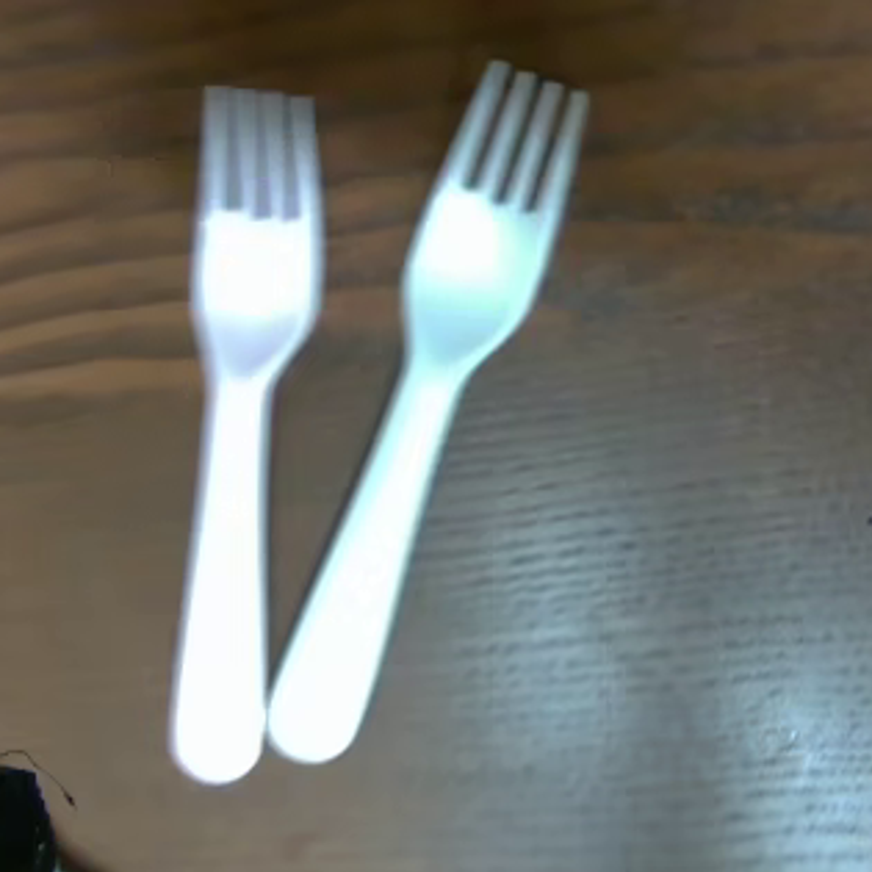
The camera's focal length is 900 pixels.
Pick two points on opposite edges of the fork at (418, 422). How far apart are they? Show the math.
Physical span ≈ 16.4 cm
Edge pixels: (296, 760), (541, 86)
Span in the image = sqrt((541 - 296)^2 + (760 - 86)^2) = 717 px
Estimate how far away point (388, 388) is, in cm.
19.6
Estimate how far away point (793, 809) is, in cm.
21.6
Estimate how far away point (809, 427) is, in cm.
18.8
